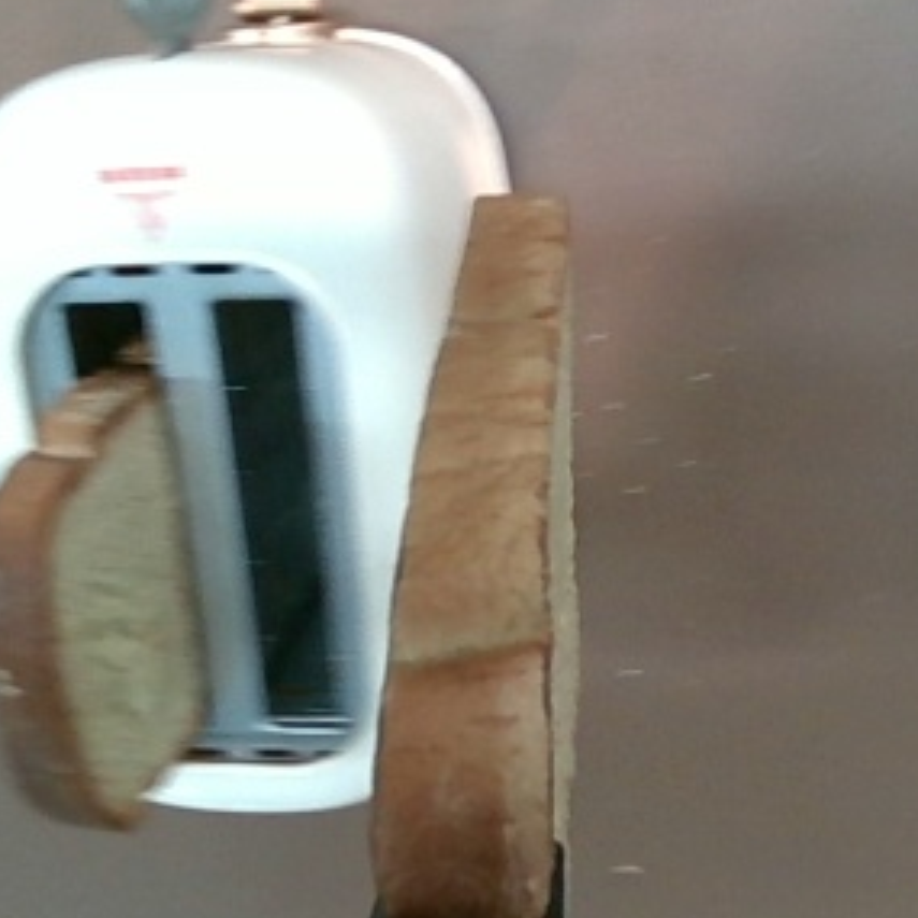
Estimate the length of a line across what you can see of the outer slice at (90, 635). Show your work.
Actual size ≈ 10.8 cm
Endpoints: (64, 397), (112, 826)
Apparent size = √((112 - 64)² + (826 - 397)²) = 432 px
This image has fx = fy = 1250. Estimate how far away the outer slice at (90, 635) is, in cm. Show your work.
Distance from the camera = focal length × actual size / apparent size = 1250 × 10.8 / 432 = 31.2 cm
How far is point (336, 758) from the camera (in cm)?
37.0
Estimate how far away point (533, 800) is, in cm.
13.1
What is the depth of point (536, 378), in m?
0.17
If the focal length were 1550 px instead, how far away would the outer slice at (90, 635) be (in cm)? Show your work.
Distance from the camera = focal length × actual size / apparent size = 1550 × 10.8 / 432 = 38.8 cm
